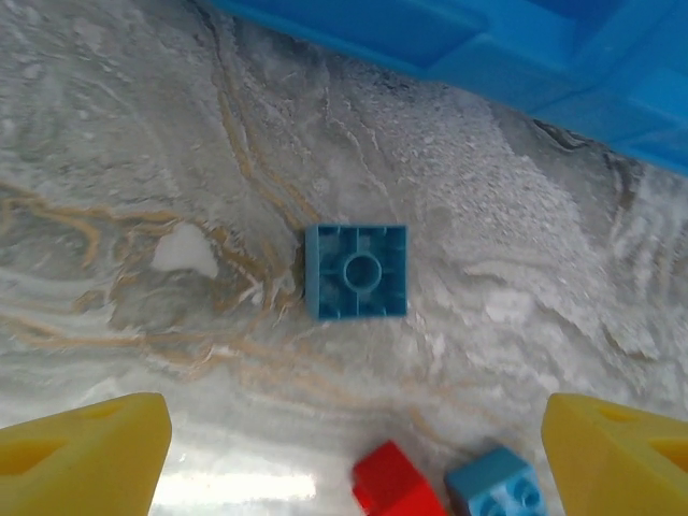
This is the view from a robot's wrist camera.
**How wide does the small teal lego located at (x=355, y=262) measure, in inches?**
Around 1.3 inches across.

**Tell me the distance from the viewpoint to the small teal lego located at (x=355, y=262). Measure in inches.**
Around 5.7 inches.

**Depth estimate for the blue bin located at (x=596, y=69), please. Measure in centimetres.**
The blue bin located at (x=596, y=69) sits about 12.1 centimetres away.

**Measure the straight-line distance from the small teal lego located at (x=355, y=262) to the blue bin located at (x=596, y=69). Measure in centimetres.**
Somewhere around 9.3 centimetres.

